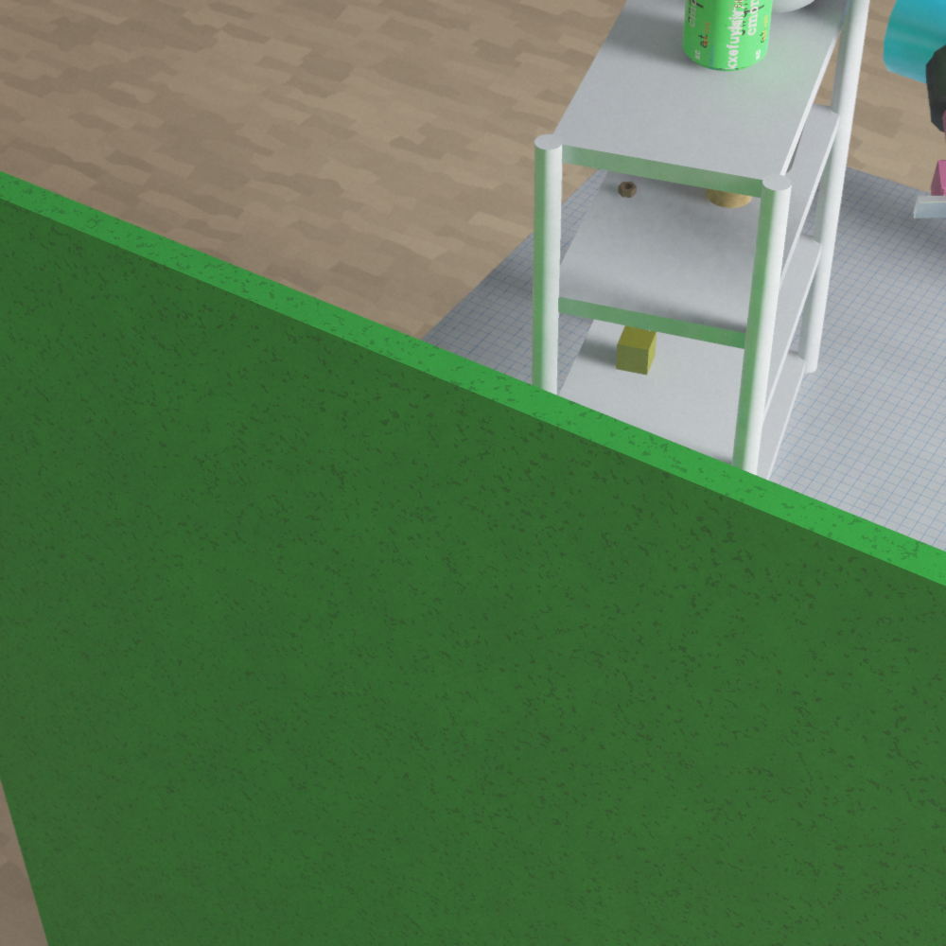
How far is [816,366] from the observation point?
72.64 inches

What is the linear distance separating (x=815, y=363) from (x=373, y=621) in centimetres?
83.9

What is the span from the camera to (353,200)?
3365mm

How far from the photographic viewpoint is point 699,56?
1431 millimetres

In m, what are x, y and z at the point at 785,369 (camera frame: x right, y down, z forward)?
(0.296, -0.098, 1.819)

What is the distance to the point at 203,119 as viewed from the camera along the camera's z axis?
3560mm

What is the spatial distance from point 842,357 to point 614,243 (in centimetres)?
42.9

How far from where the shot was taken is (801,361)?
1.827m

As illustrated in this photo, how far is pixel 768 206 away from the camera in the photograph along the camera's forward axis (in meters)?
1.334

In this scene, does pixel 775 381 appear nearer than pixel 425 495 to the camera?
No

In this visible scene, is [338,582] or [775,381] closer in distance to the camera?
[338,582]

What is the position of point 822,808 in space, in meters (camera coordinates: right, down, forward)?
(0.180, 0.172, 0.986)

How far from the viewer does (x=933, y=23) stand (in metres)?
1.435

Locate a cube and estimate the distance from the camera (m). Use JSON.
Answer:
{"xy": [636, 350], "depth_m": 1.589}

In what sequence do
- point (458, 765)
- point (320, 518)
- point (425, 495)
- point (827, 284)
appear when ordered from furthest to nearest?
point (827, 284) → point (458, 765) → point (320, 518) → point (425, 495)

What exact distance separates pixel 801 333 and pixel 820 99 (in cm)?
189.1

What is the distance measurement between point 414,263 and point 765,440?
156.0cm

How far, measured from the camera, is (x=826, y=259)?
5.731 feet
